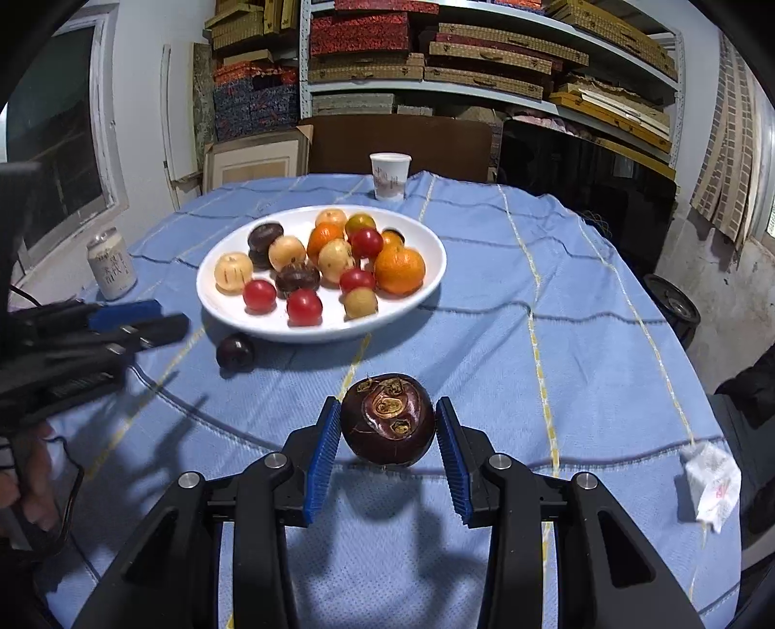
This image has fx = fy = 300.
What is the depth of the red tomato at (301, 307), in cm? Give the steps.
Actual span ~ 2.9 cm
Edges: (286, 307), (322, 307)
Span in pixels = 322 - 286 = 36 px
Distance = focal length * actual span / span in pixels = 300 * 2.9 / 36 = 24.2 cm
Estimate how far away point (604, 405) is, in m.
0.187
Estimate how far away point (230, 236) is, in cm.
31.2
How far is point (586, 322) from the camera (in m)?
0.263
